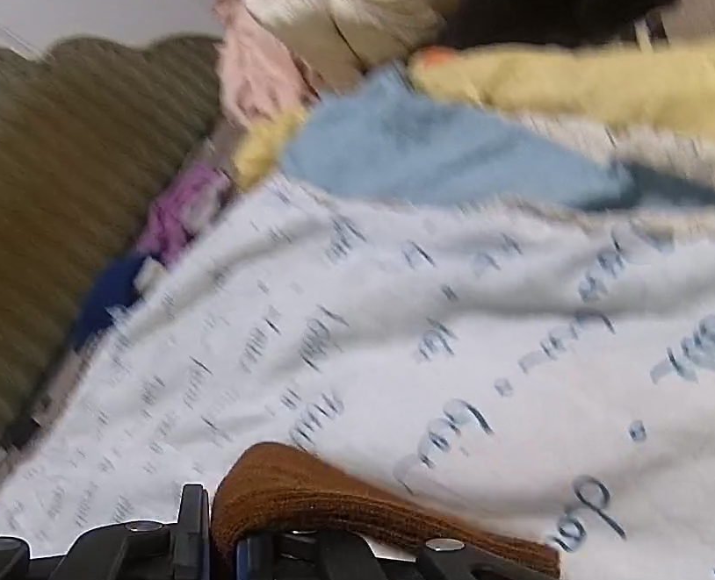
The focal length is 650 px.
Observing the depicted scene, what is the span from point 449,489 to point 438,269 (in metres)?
0.107

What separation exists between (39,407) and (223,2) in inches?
35.23

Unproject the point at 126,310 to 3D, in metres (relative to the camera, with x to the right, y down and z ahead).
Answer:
(-0.399, 0.033, 1.086)

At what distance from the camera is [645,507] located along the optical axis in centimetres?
14.9

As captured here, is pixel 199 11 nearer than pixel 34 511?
No

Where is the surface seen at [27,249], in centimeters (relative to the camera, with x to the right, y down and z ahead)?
(-80.6, -11.2, 146.6)

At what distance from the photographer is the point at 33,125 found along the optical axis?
1575 millimetres

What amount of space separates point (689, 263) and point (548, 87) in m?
0.180

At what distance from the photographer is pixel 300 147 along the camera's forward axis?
589 mm

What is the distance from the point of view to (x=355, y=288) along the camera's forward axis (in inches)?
12.94

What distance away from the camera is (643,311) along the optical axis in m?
0.193

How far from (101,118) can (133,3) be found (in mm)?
545

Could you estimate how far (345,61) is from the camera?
0.741 metres

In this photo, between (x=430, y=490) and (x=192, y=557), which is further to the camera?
(x=430, y=490)

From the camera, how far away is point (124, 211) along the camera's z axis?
5.518 feet

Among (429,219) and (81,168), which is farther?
(81,168)

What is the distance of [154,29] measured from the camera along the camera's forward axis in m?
1.995
